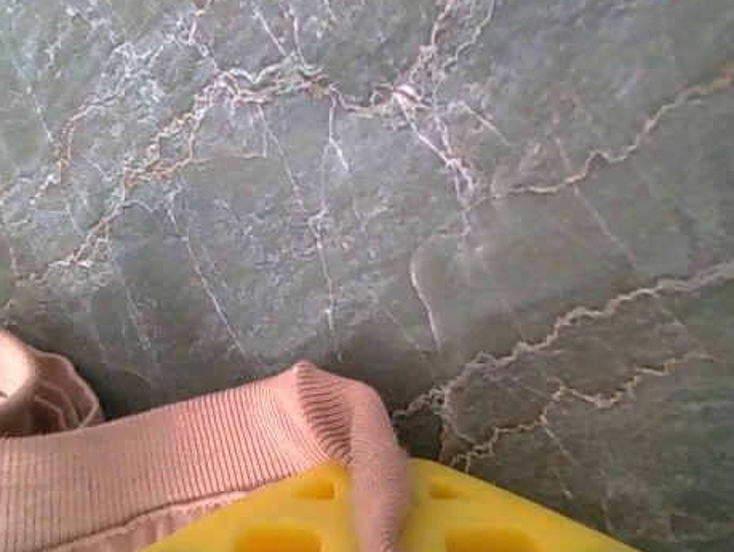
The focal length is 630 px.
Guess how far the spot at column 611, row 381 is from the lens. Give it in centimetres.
approximately 7.8 cm
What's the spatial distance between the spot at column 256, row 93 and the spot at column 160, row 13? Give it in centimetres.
approximately 2.6 cm
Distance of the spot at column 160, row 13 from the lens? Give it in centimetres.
approximately 10.8 cm
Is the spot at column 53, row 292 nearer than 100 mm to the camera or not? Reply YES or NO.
NO
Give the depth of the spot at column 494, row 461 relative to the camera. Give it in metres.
approximately 0.090 m
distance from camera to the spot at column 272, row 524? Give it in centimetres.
approximately 7.2 cm
